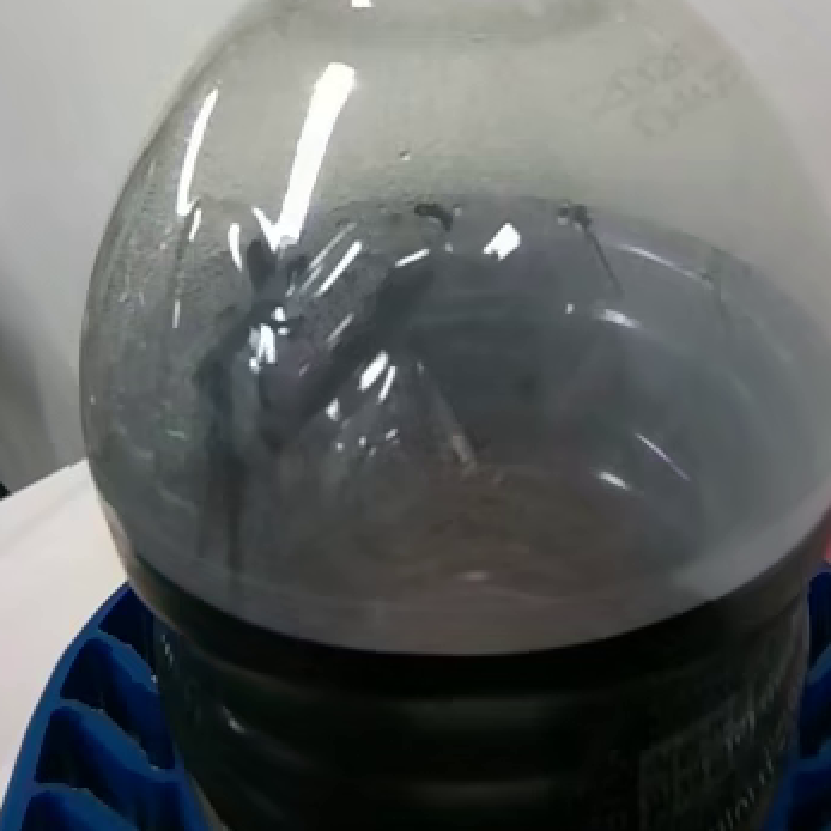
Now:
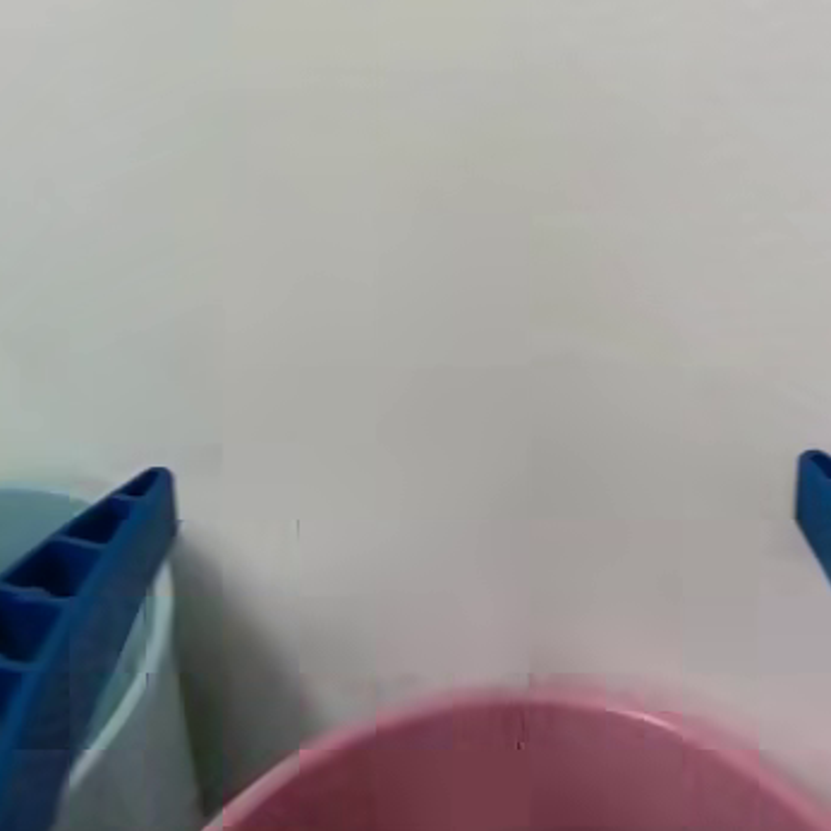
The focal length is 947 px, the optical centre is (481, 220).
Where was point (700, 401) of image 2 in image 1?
out of view
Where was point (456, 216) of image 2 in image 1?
out of view
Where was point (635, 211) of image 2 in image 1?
out of view
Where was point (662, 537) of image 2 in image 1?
out of view
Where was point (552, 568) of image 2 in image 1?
out of view
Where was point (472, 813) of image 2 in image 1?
out of view
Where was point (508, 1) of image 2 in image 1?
out of view
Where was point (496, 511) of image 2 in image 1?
out of view
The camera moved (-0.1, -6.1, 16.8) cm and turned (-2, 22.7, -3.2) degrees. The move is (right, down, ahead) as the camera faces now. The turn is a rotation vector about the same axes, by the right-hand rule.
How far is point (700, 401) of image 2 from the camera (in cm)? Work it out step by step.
In image 1: out of view, so can't triangulate
Depth by eye: about 21.4 cm
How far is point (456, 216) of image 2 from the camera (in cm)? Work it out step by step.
In image 1: out of view, so can't triangulate
Depth by eye: about 22.8 cm
